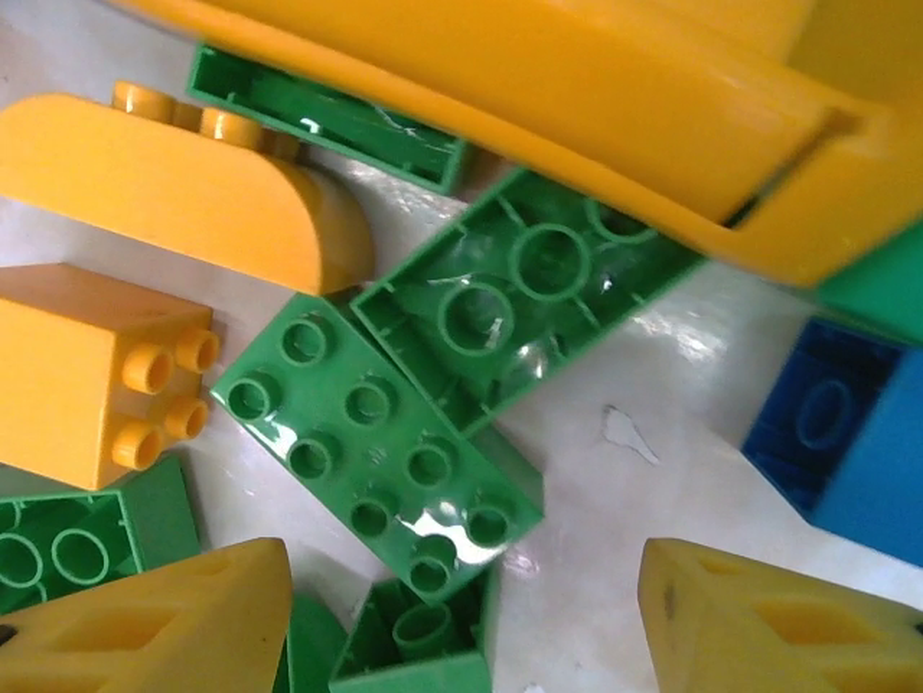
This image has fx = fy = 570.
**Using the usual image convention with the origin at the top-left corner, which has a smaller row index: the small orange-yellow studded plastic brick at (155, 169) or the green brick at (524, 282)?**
the small orange-yellow studded plastic brick

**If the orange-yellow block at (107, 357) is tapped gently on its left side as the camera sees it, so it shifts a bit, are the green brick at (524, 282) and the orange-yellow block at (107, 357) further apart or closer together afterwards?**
closer together

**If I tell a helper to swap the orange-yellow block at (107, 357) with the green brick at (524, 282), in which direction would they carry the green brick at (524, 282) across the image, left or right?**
left

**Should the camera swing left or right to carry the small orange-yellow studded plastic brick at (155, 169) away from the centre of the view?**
right

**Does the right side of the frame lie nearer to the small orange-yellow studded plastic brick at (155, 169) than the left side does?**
no

